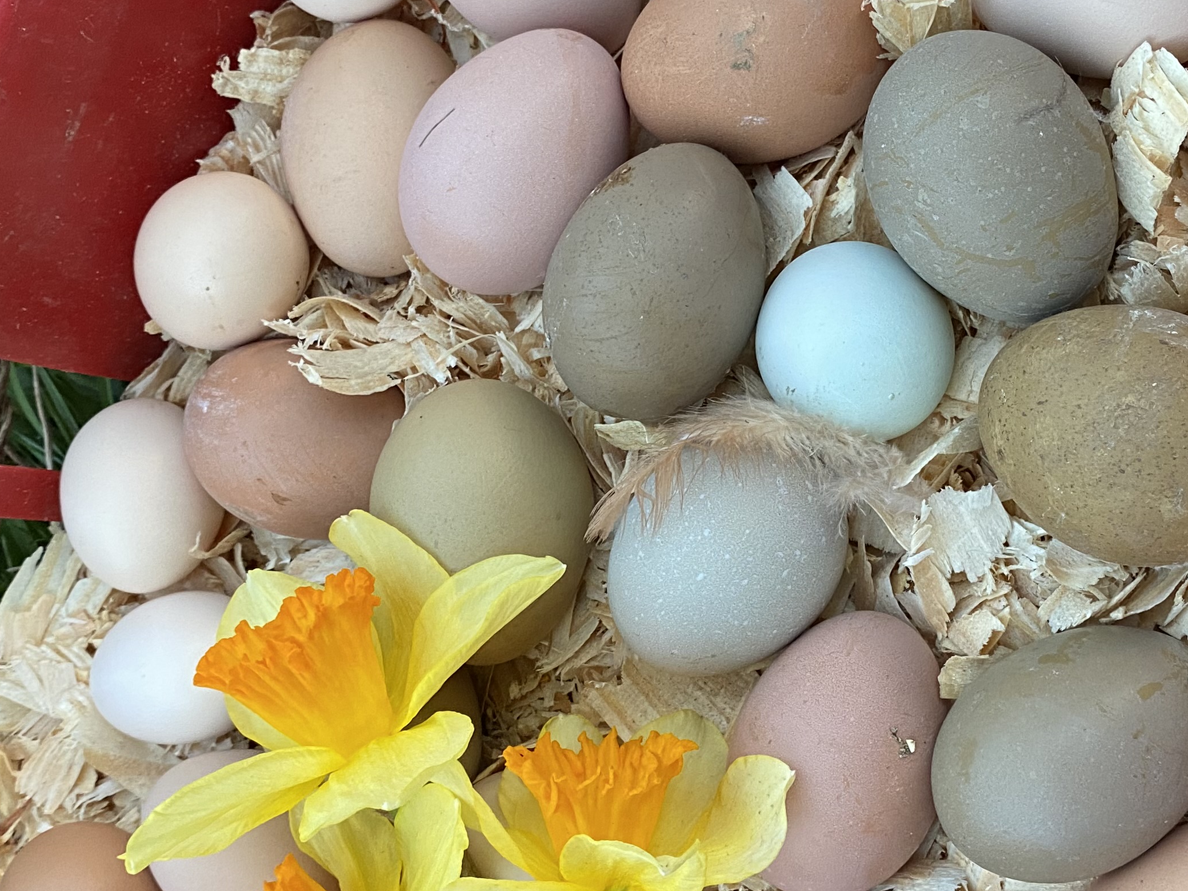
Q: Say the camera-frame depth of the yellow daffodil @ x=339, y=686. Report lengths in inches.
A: 12.4in
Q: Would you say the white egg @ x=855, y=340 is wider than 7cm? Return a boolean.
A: false
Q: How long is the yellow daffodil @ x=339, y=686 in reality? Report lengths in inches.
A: 3.3in
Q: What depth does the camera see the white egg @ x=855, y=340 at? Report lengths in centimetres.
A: 34.6cm
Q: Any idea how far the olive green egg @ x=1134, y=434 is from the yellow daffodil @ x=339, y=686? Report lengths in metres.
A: 0.134m
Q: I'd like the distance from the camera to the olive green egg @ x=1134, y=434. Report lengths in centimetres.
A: 31.8cm
